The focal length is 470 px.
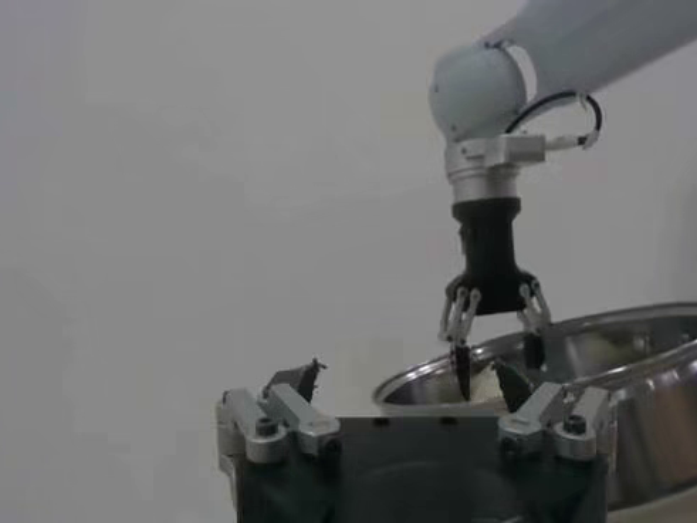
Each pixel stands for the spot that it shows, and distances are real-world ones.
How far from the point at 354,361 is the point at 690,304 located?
43.9cm

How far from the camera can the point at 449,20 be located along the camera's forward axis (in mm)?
789

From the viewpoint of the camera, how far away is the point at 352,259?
28.06 inches

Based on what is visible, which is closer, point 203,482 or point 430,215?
point 203,482

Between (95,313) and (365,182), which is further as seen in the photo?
(365,182)

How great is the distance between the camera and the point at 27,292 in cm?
62.3

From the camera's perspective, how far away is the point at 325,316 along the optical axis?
69.4 centimetres

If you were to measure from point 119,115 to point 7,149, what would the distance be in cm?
14.2

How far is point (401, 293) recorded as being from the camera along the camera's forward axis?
0.723 m

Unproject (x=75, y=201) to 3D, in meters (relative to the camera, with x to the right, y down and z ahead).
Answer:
(-0.360, -0.080, 0.644)

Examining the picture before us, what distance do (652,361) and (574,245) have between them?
613mm

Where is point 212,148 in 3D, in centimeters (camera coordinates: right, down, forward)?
(-19.4, -16.1, 68.7)

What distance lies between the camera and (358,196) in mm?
725

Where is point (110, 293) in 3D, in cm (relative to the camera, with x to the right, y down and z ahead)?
(-31.5, 4.3, 64.1)

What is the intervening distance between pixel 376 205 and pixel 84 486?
1.788 ft

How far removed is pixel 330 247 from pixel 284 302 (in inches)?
4.10

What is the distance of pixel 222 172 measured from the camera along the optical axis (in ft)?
2.251

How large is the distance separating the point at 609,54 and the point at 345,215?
42.1 cm

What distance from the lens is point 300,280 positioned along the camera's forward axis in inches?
27.25

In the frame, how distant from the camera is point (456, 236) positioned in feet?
2.482
